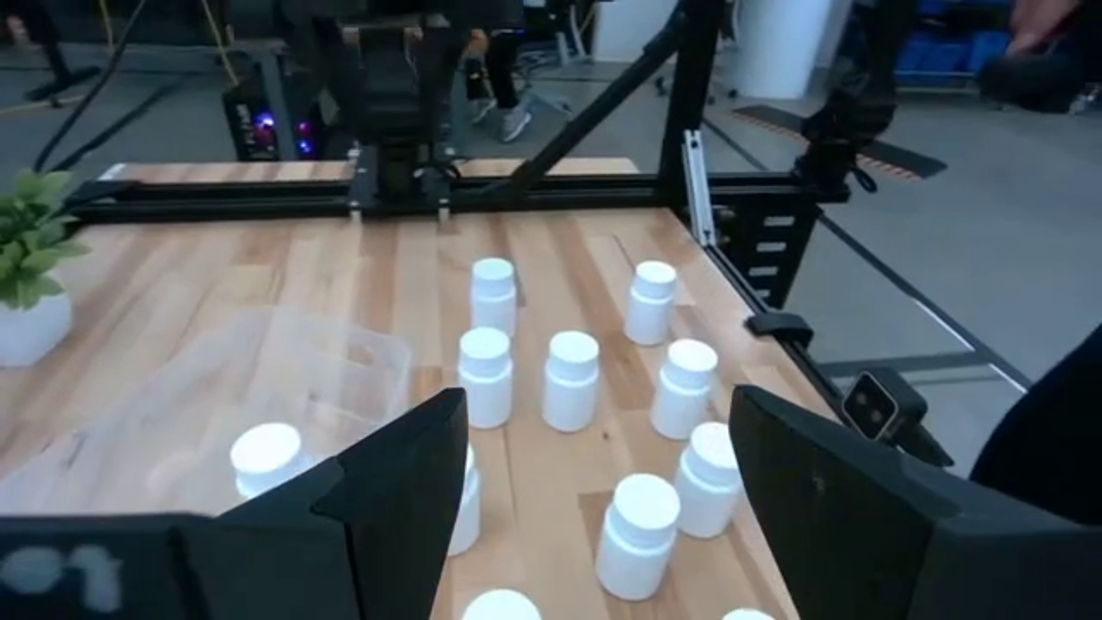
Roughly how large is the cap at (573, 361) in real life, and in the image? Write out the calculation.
True size ≈ 3.6 cm
Edge pixels: (573, 331), (573, 379)
Size in pixels = 379 - 331 = 48 px
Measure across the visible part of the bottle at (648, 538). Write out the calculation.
True size ≈ 3.9 cm
Edge pixels: (604, 530), (674, 544)
Size in pixels = sqrt((674 - 604)^2 + (544 - 530)^2) = 71 px
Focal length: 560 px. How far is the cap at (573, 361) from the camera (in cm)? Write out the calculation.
Depth = focal length * true size / size in pixels = 560 * 3.6 / 48 = 42.0 cm
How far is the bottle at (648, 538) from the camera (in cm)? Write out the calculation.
Depth = focal length * true size / size in pixels = 560 * 3.9 / 71 = 30.8 cm
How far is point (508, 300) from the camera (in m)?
0.488
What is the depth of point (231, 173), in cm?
77.8
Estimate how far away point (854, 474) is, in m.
0.069
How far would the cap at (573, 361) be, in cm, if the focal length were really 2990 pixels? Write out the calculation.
Depth = focal length * true size / size in pixels = 2990 * 3.6 / 48 = 224.2 cm
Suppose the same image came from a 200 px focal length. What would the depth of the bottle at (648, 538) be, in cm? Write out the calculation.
Depth = focal length * true size / size in pixels = 200 * 3.9 / 71 = 11.0 cm
